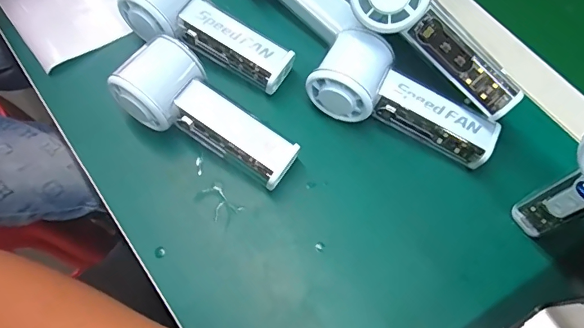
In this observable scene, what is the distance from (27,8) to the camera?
1.348ft

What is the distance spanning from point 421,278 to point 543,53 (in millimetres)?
500

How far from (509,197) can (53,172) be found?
50.0 cm

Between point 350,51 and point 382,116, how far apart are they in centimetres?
5.9

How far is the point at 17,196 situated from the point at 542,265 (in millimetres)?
554

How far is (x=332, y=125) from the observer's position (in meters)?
0.388

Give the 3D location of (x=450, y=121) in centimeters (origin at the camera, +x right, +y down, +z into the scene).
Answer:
(12.5, -3.4, 35.0)

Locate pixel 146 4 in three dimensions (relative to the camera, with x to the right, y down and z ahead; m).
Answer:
(-0.122, -0.135, 0.366)

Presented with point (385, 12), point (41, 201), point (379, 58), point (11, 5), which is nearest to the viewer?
point (385, 12)

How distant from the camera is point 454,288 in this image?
0.332 meters

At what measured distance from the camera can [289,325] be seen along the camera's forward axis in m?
0.321

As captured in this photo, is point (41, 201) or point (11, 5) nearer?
point (11, 5)

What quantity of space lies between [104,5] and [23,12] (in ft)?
0.253

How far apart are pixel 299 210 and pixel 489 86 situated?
0.173 metres

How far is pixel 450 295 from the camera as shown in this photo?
329mm

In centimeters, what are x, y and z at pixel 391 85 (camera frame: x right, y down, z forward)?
(7.9, -6.3, 35.2)

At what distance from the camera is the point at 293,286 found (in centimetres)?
33.1

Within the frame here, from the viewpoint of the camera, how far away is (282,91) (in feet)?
1.320

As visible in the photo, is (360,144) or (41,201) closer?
(360,144)

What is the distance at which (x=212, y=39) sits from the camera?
0.375m

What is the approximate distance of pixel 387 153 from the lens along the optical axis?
1.238ft

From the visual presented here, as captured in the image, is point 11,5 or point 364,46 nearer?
point 364,46

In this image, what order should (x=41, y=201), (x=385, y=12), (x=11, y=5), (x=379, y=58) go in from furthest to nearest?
(x=41, y=201), (x=11, y=5), (x=379, y=58), (x=385, y=12)
